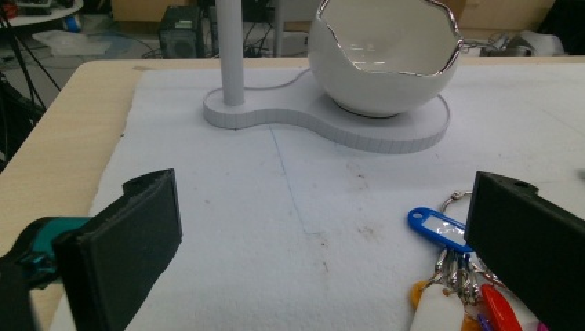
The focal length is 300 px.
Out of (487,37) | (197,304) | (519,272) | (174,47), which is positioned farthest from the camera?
(487,37)

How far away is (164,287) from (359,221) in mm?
127

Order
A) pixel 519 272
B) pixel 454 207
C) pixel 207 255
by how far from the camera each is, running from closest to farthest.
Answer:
pixel 519 272 < pixel 207 255 < pixel 454 207

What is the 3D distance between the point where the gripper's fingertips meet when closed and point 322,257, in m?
0.087

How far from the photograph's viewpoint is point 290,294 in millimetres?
165

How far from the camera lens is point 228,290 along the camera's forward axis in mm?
164

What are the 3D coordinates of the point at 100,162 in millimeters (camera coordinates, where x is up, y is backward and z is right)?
(3, -259, -168)

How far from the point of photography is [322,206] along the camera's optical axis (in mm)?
216

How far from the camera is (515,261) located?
0.076m

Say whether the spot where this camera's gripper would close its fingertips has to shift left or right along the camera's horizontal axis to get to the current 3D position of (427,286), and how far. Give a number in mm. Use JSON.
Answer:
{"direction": "right", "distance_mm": 65}

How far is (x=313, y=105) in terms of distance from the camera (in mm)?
294

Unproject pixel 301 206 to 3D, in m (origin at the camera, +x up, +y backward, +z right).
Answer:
(-0.029, -0.214, 0.006)

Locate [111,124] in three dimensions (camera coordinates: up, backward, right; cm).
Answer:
(4.1, -30.1, -18.4)

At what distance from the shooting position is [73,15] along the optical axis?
2.065m

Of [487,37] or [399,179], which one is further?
[487,37]

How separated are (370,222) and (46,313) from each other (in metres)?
0.191

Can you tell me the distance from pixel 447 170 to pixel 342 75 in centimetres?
12.2

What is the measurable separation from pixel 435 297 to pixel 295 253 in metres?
0.081

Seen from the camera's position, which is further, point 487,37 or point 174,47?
point 487,37

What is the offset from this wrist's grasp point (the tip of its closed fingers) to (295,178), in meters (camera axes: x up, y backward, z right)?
(-0.003, -0.121, -0.007)

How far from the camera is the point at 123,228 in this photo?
0.060 metres

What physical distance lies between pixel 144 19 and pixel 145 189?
2.430 metres

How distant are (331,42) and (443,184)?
147 millimetres

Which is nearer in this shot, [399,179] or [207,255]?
[207,255]

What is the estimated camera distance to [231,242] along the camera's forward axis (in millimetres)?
188

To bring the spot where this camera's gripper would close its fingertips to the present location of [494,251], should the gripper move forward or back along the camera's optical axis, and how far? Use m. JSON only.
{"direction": "back", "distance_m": 0.031}

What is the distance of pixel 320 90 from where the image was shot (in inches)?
12.56
